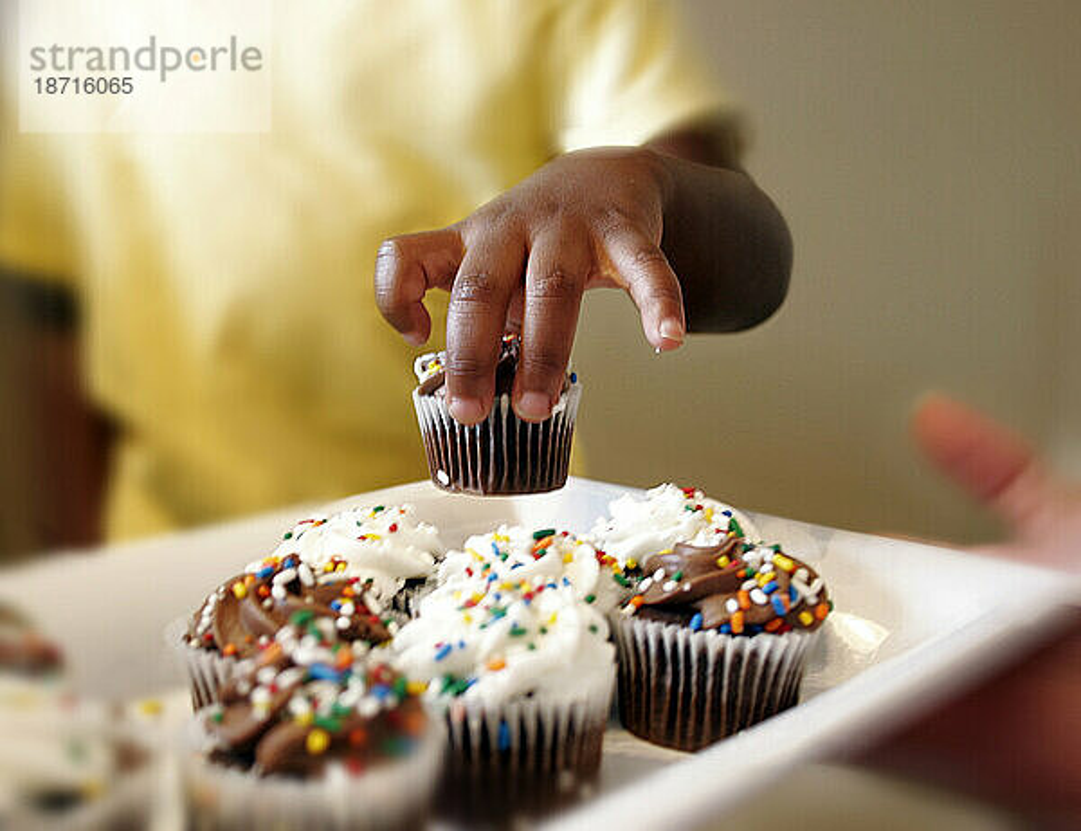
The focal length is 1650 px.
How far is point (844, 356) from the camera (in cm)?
52.7
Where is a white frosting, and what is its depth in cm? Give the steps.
Location: (505, 642)
Edge pixels: (391, 646), (606, 640)
Span in the image = √((606 − 391)² + (646 − 640)²) = 215 px
Real span ≈ 4.9 cm
Distance = focal length × real span / span in the image = 1650 × 4.9 / 215 = 37.6 cm
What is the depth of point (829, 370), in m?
0.536
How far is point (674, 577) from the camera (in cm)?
41.5
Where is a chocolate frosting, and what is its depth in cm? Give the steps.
Location: (314, 718)
Edge pixels: (204, 725), (424, 714)
Span in the image = √((424 − 204)² + (725 − 714)²) = 220 px
Real span ≈ 4.4 cm
Distance = focal length × real span / span in the image = 1650 × 4.4 / 220 = 33.0 cm
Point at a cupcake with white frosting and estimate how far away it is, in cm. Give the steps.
Location: (512, 691)
Edge pixels: (492, 581), (535, 812)
Span in the image = √((535 − 492)² + (812 − 581)²) = 235 px
Real span ≈ 5.3 cm
Distance = focal length × real span / span in the image = 1650 × 5.3 / 235 = 37.2 cm
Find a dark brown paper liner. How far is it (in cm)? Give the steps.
Location: (703, 680)
Edge pixels: (620, 684), (802, 675)
Span in the image = √((802 − 620)² + (684 − 675)²) = 182 px
Real span ≈ 4.5 cm
Distance = focal length × real span / span in the image = 1650 × 4.5 / 182 = 40.8 cm
